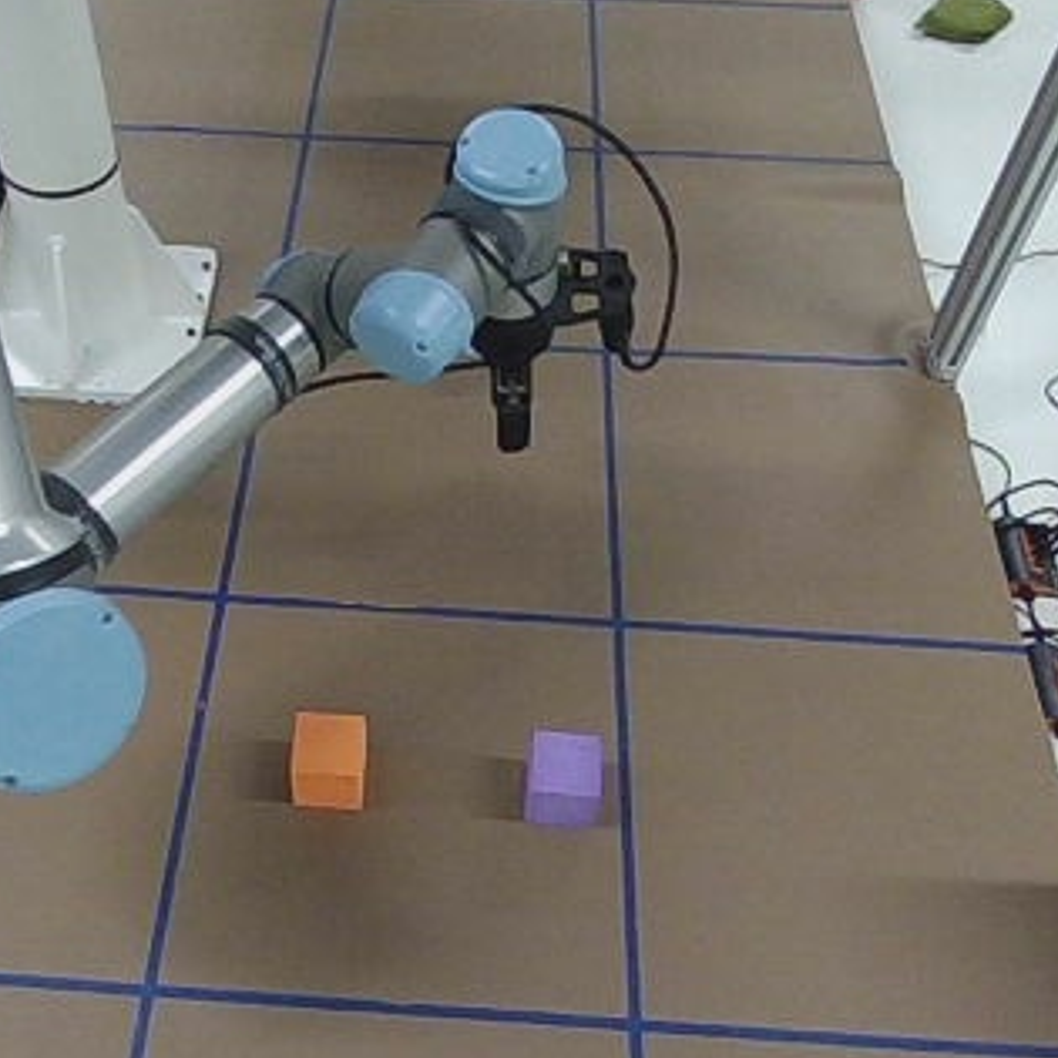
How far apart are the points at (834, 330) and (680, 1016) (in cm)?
88.2
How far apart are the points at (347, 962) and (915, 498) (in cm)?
79.2
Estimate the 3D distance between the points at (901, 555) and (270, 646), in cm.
65.7
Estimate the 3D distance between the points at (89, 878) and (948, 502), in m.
0.96
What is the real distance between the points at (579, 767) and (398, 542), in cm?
34.4
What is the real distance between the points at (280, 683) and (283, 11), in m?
1.22
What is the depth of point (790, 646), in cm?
122.2
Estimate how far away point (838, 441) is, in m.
1.39
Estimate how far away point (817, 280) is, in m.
1.55
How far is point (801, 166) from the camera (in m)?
1.68
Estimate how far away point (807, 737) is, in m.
1.16
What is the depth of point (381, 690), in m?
1.19
